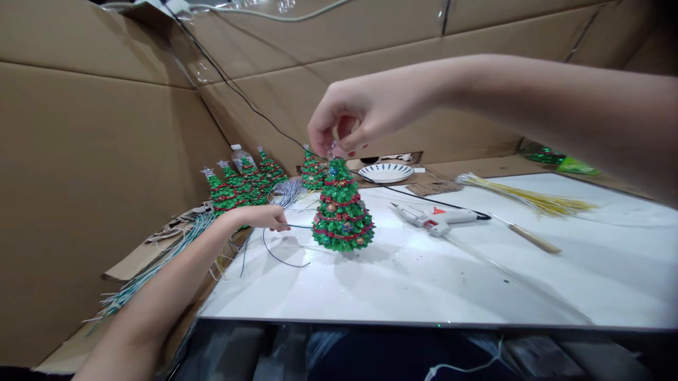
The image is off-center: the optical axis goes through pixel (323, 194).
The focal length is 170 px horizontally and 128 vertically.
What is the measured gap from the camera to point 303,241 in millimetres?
357

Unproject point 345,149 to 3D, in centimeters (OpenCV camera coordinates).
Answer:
(2.2, -5.9, 16.6)

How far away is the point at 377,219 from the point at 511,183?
480 millimetres

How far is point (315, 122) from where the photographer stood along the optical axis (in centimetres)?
14.8

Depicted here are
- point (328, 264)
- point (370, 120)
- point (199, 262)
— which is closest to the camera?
point (370, 120)

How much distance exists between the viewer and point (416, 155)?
0.63 meters

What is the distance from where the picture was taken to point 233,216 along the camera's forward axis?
25.0 centimetres

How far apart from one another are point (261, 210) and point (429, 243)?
306 millimetres

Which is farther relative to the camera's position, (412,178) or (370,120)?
(412,178)

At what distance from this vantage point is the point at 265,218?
0.28 metres

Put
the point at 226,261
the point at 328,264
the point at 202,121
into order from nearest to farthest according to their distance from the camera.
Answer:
the point at 328,264 → the point at 226,261 → the point at 202,121

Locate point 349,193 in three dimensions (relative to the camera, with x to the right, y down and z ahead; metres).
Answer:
(0.032, -0.001, 0.208)

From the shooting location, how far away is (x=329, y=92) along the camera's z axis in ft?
0.42

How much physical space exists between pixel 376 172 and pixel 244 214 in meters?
0.51

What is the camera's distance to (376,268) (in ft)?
0.89

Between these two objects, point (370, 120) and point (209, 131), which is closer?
point (370, 120)

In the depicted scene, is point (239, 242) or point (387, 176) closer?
point (239, 242)

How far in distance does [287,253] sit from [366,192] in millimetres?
325

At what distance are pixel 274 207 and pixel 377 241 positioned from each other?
216mm

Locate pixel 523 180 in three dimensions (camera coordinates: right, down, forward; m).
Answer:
(0.617, -0.057, 0.518)

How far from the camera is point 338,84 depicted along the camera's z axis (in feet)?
0.41

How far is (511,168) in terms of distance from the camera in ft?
1.65

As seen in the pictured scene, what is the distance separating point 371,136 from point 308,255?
0.962 feet
